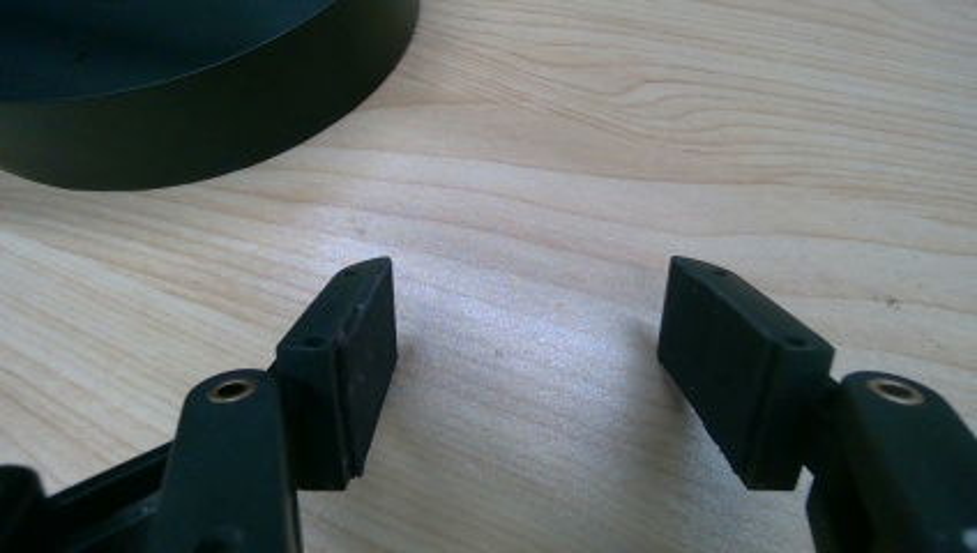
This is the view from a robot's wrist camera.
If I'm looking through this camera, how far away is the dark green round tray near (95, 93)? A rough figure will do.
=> 14 centimetres
